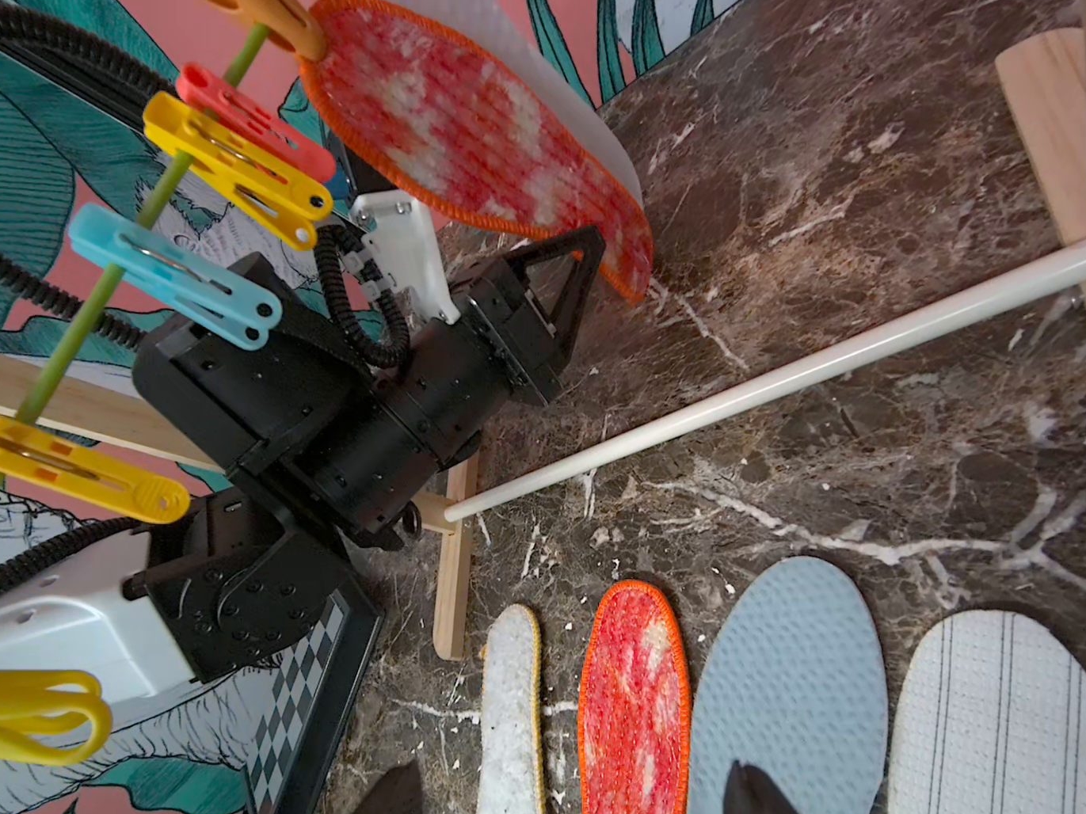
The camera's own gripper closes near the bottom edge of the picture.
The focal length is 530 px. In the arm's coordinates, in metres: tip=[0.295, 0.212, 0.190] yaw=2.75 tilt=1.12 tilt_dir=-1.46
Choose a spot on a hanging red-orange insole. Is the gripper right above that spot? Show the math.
Hanging red-orange insole: pixel (472, 154)
Spot straight below the gripper: (887, 777)
Gap right in the picture ≈ -0.074 m
Gap up in the picture ≈ 0.249 m
Picture right, in the arm's axes = (cos(yaw), sin(yaw)) = (cos(2.75), sin(2.75)) = (-0.924, 0.382)
Picture up, in the arm's axes = (-sin(yaw), cos(yaw)) = (-0.382, -0.924)
Move = gap right × picture right + gap up × picture up = -0.074 × (-0.924, 0.382) + 0.249 × (-0.382, -0.924) = (-0.027, -0.258) m
Goal = tip + move = (0.295, 0.212) + (-0.027, -0.258) = (0.268, -0.046) m
Length of the move = √((-0.027)² + (-0.258)²) = 0.259 m
Lined up (within 0.02 m)? 0.259 ≥ 0.02, so no
